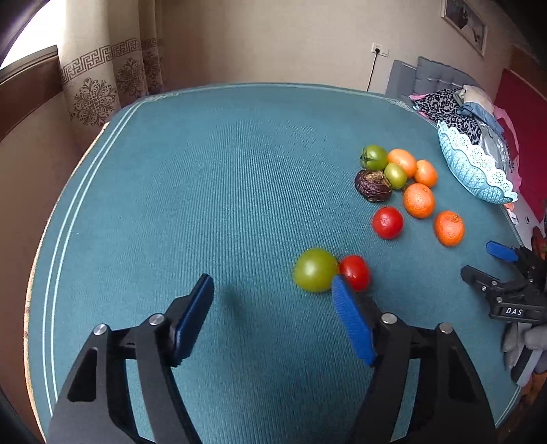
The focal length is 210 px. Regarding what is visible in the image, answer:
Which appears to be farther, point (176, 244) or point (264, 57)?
point (264, 57)

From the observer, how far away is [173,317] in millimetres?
74

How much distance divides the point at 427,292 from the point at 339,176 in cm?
15.2

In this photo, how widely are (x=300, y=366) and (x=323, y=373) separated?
17mm

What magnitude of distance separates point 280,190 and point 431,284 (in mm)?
173

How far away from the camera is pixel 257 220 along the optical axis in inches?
6.80

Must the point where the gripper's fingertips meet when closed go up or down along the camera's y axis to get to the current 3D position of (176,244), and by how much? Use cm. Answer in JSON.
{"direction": "up", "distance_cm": 1.9}

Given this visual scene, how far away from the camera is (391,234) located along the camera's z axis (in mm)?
163

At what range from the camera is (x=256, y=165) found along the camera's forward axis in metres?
0.215

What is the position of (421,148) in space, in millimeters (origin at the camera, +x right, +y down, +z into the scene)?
(283, -143, 305)

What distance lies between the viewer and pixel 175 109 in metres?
0.300

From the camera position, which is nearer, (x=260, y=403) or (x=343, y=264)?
(x=260, y=403)

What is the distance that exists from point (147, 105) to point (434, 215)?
512mm

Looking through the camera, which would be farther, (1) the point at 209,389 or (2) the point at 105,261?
(2) the point at 105,261

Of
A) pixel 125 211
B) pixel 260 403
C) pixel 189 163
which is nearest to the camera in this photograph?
pixel 260 403

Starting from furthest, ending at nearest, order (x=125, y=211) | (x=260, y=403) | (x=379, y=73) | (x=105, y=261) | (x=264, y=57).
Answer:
(x=379, y=73)
(x=264, y=57)
(x=125, y=211)
(x=105, y=261)
(x=260, y=403)

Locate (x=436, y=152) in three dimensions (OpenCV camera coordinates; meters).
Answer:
(0.334, -0.144, 0.310)

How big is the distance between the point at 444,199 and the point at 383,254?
6.63 inches

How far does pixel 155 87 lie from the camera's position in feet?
2.420

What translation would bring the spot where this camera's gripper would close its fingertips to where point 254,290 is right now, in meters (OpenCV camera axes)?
(-0.011, 0.010, 0.007)

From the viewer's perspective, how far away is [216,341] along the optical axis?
0.373 feet

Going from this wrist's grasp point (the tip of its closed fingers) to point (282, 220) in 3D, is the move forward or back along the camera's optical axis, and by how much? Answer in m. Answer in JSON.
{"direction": "forward", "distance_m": 0.045}

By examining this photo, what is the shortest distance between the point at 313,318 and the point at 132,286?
0.132 m

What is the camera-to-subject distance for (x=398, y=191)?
218mm

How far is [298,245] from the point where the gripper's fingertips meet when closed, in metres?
0.043

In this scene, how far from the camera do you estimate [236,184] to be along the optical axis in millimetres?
196

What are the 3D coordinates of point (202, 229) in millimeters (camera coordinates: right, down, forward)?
(-55, 4, 163)
